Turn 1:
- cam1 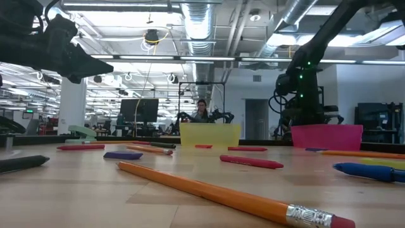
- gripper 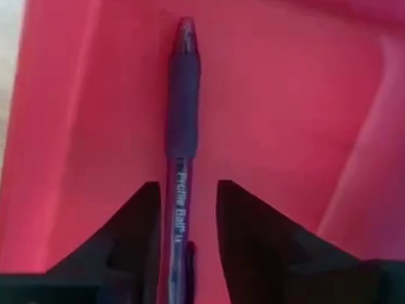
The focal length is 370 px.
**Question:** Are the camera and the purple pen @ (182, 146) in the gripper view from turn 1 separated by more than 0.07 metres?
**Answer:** Yes

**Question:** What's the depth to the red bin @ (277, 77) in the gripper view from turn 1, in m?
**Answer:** It's about 0.151 metres away.

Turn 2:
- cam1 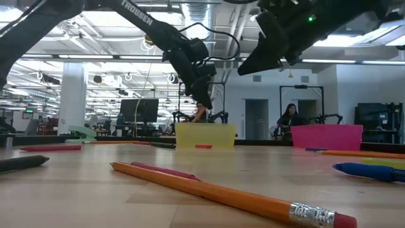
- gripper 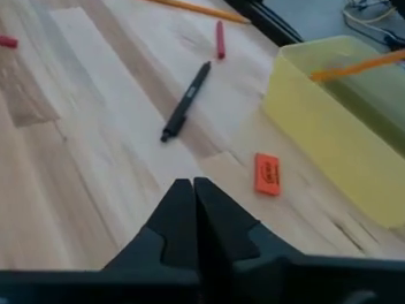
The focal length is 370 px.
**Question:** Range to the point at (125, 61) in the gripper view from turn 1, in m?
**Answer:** Approximately 0.133 metres.

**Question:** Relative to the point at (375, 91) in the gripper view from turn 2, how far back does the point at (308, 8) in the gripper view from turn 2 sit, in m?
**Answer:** My estimate is 2.385 metres.

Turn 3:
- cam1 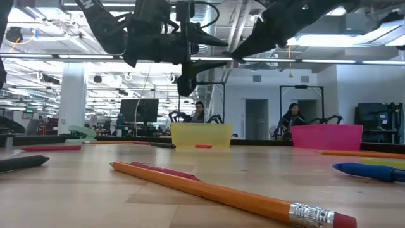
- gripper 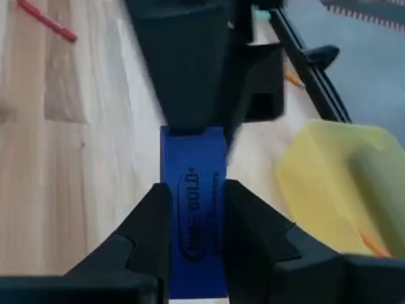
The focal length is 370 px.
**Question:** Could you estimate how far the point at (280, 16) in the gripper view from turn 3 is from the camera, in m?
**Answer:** It's 0.614 metres away.

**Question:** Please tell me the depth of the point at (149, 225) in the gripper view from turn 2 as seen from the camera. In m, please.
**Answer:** Roughly 0.075 metres from the viewpoint.

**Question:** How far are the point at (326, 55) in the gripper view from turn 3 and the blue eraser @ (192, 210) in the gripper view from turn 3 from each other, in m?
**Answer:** Estimated: 0.518 metres.

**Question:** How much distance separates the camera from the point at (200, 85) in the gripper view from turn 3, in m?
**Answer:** Estimated at 0.107 metres.

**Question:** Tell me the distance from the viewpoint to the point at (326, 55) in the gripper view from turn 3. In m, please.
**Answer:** It's about 0.571 metres away.

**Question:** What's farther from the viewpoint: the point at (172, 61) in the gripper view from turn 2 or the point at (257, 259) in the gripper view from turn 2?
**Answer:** The point at (172, 61) in the gripper view from turn 2, by depth.

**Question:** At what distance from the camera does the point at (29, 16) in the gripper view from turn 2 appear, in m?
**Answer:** It's roughly 0.405 metres from the lens.

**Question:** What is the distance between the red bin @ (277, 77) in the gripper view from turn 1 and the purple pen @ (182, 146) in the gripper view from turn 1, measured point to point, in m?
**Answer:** Looks like 0.047 metres.

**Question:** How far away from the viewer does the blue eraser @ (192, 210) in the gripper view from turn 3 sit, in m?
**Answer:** Roughly 0.112 metres from the viewpoint.

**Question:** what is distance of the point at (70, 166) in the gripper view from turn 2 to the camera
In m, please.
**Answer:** Estimated at 0.288 metres.

